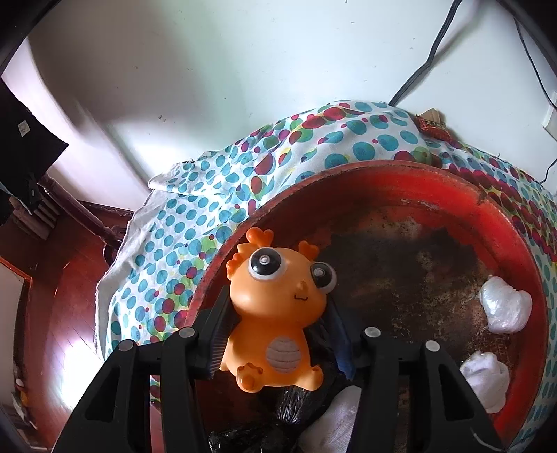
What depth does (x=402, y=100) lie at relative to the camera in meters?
0.22

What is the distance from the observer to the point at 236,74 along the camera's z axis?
0.26 m

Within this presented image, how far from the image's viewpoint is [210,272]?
0.13 metres

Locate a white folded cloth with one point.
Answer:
(334, 421)

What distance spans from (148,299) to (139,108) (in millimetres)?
408

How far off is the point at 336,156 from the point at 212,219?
246mm

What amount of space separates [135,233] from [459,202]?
1.775 feet

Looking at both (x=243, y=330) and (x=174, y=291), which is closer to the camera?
(x=243, y=330)

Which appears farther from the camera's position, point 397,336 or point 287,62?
point 287,62

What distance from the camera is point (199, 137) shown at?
401 millimetres

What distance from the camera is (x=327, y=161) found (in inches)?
7.39

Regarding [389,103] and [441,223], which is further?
[389,103]

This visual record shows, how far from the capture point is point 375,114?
0.21 meters

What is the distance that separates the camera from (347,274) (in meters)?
0.16

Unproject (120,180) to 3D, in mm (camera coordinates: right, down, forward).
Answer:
(-624, -225, 665)

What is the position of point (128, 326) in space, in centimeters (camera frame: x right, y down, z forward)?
(-23.4, 14.0, 25.5)

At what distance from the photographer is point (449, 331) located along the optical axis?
118mm

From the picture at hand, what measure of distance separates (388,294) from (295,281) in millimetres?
97
